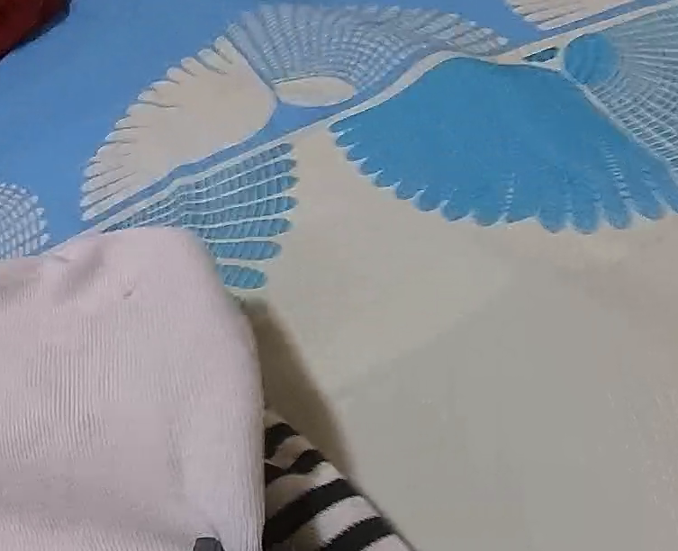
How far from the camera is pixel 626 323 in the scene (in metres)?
0.231

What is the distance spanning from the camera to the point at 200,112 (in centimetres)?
43.0

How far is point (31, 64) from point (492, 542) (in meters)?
0.654

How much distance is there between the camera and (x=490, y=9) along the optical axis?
0.417m

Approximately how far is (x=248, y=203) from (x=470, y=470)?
191mm

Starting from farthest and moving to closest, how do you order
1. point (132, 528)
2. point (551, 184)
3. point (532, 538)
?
1. point (551, 184)
2. point (532, 538)
3. point (132, 528)

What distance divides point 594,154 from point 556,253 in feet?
0.222

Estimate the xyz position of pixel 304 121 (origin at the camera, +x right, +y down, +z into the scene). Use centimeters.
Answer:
(-1.8, -9.0, 38.4)

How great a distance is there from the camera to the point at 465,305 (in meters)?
0.258

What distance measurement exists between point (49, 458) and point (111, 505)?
0.94 inches

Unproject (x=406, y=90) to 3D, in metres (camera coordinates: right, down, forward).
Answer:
(0.040, -0.106, 0.374)

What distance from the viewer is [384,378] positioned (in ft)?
0.799

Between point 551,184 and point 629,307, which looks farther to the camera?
point 551,184

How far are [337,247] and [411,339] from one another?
0.067 m

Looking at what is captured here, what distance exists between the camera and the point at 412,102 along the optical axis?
1.196ft

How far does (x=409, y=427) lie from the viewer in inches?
8.92

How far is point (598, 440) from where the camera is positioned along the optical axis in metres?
0.204

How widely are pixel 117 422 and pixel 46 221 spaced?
0.274 m

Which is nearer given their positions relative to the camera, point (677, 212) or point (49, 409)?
point (49, 409)

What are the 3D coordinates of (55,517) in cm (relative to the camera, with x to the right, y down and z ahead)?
(-7.5, 6.3, 15.9)

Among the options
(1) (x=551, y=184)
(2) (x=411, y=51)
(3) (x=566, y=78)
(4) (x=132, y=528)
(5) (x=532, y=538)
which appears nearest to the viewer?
(4) (x=132, y=528)

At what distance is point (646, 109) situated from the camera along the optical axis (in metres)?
0.310
